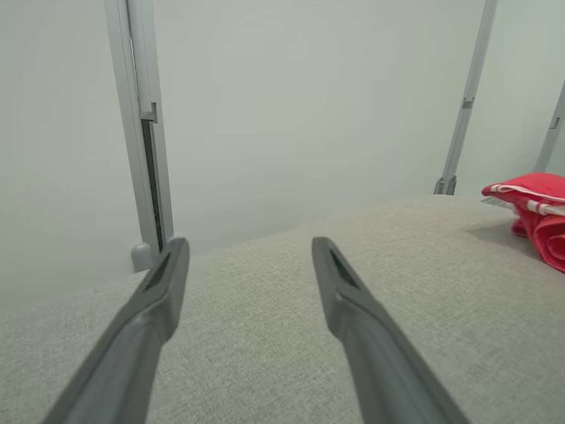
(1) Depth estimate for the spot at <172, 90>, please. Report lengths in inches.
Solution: Approximately 21.8 inches.
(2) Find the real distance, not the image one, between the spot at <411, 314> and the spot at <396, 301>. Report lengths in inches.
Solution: Approximately 0.7 inches.
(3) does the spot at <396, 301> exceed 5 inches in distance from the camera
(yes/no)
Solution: Yes.
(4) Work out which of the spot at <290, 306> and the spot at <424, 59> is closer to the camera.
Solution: The spot at <290, 306>.
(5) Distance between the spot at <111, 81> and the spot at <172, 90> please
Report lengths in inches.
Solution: Approximately 4.0 inches.
